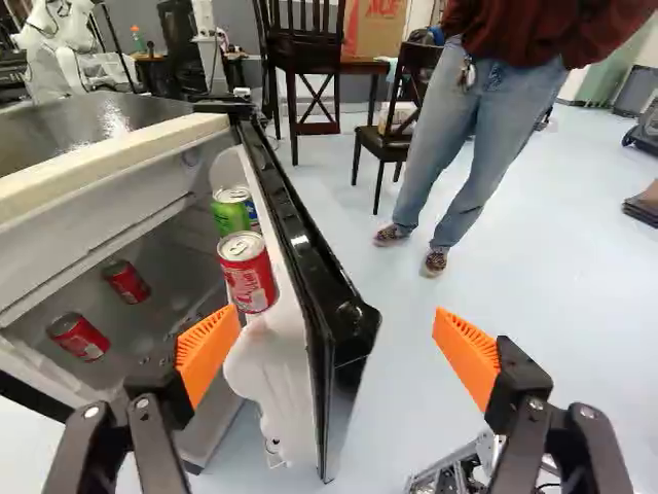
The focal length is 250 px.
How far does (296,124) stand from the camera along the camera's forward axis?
2001 mm

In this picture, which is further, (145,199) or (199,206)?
(199,206)

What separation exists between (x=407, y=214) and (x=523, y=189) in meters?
1.41

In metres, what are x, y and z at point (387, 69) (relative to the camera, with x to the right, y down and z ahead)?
(0.406, -1.615, 2.090)

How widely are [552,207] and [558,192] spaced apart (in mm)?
322

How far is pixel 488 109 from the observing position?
0.87m

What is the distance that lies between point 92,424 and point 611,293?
1.91m

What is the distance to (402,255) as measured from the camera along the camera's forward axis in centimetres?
141.3

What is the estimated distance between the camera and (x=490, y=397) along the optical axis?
0.381ft

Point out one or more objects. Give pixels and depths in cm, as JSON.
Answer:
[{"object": "green can", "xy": [229, 213], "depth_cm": 44.2}, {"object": "fridge", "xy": [103, 170], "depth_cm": 27.8}]

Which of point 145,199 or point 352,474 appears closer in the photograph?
point 145,199

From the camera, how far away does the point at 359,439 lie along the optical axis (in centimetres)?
75.2

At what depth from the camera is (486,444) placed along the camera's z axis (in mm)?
318

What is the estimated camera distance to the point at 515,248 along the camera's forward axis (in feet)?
4.89

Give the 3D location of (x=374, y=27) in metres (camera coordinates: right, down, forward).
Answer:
(0.308, -2.032, 2.129)

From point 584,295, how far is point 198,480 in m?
1.78

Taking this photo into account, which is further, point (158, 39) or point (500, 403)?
point (158, 39)

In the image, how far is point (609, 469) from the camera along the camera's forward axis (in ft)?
0.25
